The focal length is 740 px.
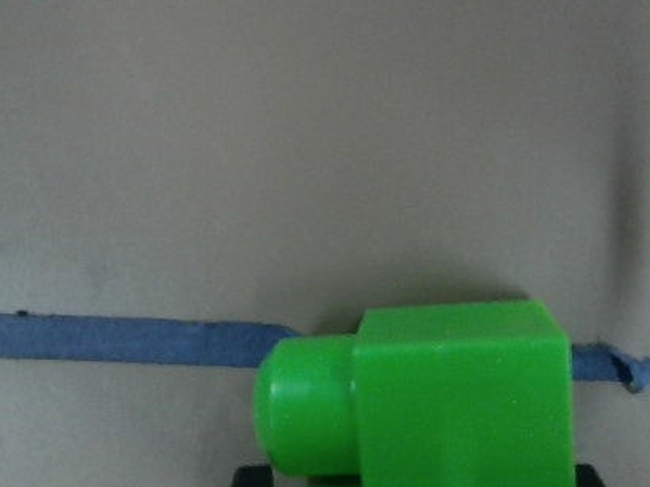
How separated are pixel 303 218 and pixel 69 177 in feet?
0.168

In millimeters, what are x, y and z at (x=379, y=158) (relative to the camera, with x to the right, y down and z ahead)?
(12, -18, 157)

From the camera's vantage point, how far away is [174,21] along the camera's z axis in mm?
156

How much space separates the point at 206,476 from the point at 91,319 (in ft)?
0.143

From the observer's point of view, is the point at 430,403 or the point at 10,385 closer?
the point at 430,403

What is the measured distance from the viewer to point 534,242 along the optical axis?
15.7 cm

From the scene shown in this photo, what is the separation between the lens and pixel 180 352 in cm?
16.5

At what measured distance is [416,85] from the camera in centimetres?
15.4

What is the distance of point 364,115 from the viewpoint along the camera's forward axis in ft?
0.512

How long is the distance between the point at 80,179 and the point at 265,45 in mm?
49

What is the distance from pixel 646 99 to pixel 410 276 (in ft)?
0.202

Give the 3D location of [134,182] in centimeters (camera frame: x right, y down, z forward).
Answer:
(-4.1, -1.3, 16.1)

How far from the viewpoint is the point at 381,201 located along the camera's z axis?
15.8cm

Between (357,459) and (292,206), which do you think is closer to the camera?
(357,459)

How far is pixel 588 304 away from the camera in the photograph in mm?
157

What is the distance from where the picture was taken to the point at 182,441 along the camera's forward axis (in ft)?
0.551

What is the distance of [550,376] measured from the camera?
5.01 inches

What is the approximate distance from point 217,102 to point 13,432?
3.44 inches

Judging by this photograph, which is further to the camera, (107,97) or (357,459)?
(107,97)

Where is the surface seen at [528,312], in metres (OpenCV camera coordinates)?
(0.040, 0.014, 0.143)

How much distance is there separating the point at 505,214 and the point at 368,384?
50mm
